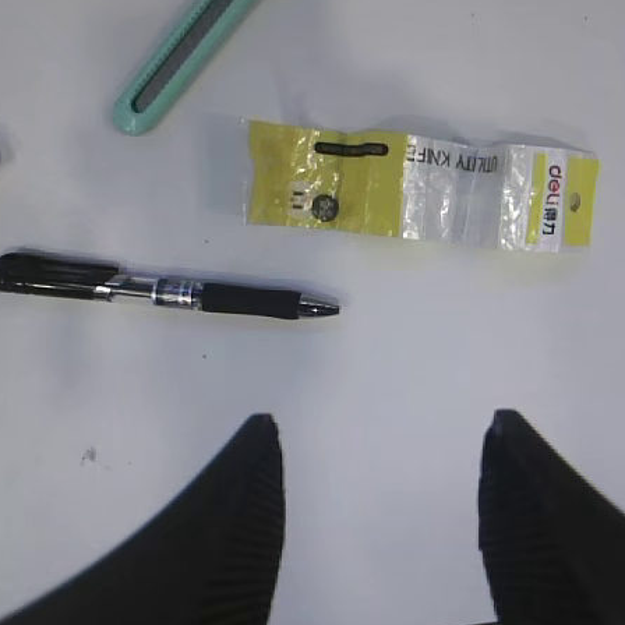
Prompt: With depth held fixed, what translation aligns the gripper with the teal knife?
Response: 59 mm to the left and 56 mm up.

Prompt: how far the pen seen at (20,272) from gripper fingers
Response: Roughly 206 mm.

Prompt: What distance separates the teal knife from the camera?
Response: Roughly 258 mm.

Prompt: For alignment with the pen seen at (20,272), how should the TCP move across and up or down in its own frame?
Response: 136 mm to the left and 32 mm down.

